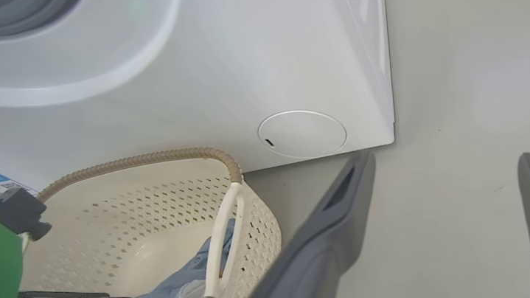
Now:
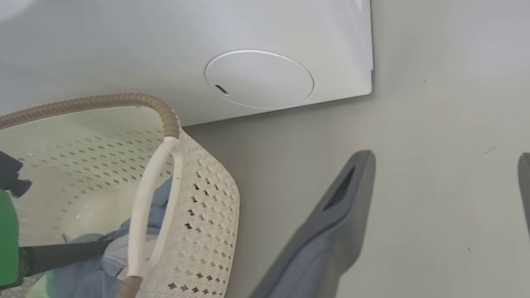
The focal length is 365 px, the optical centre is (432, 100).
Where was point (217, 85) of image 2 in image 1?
[266, 140]
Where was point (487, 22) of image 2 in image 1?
[493, 77]
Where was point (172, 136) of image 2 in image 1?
[237, 181]
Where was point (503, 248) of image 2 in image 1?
[513, 277]
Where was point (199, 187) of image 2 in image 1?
[253, 225]
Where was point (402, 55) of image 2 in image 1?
[419, 108]
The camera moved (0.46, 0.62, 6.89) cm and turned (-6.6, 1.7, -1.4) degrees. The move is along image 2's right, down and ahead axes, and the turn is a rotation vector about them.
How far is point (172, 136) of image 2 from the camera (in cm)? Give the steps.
Same point in image 1: (237, 181)
Lens distortion: small
Corrected for the turn = (237, 181) rotated by (6.6, -1.7, 1.4) degrees = (225, 134)
Parallax in x = 225 - 172 = 53 px
Pixels from centre = 225 - 432 = -207 px
Depth = (focal length * move right - pixels from centre * move ahead) / parallax = (365 * 0.46 - (-207) * 6.89) / 53 = (167.9 - (-1426.23)) / 53 = 1594.13 / 53 = 30.1 cm
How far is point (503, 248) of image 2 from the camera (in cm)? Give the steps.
Same point in image 1: (513, 277)
Lens distortion: small
Corrected for the turn = (513, 277) rotated by (6.6, -1.7, 1.4) degrees = (495, 228)
Parallax in y = 228 - 248 = -20 px
Pixels from centre = 228 - 100 = 128 px
Depth = (focal length * move down - pixels from centre * move ahead) / parallax = (365 * 0.62 - 128 * 6.89) / (-20) = (226.3 - 881.92) / (-20) = -655.62 / (-20) = 32.8 cm
